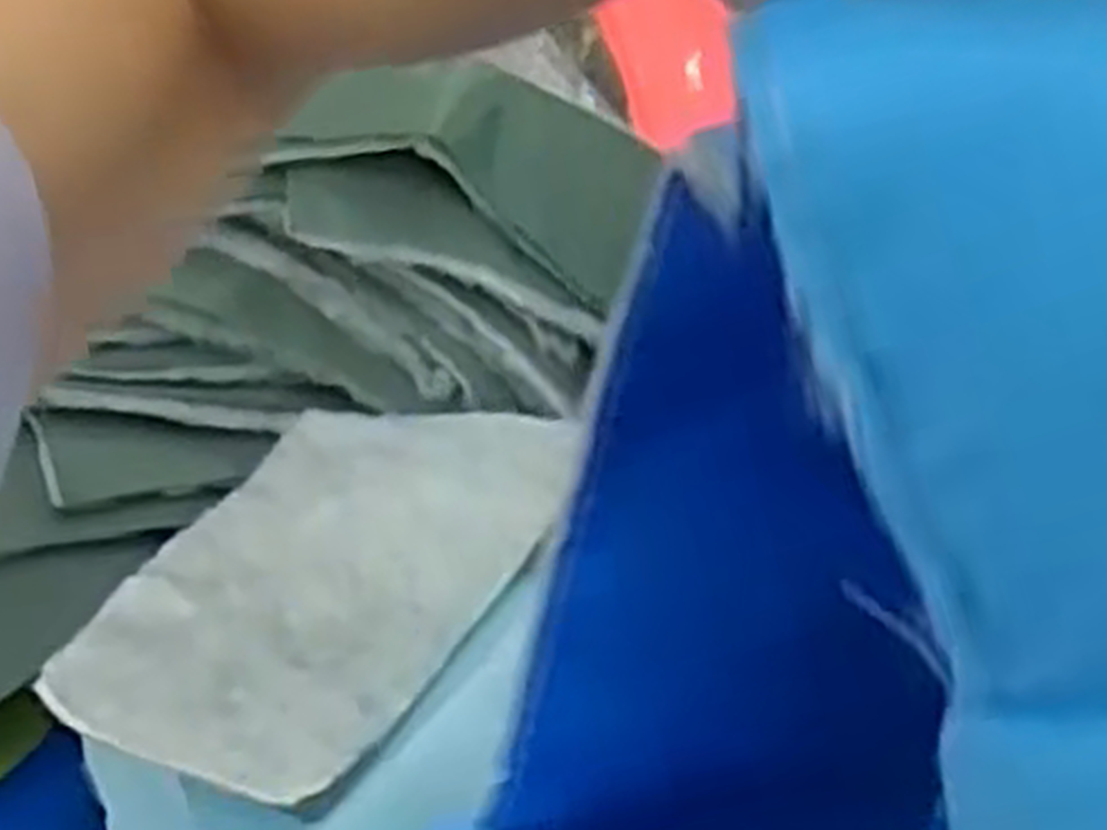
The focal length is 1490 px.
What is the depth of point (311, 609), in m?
0.630
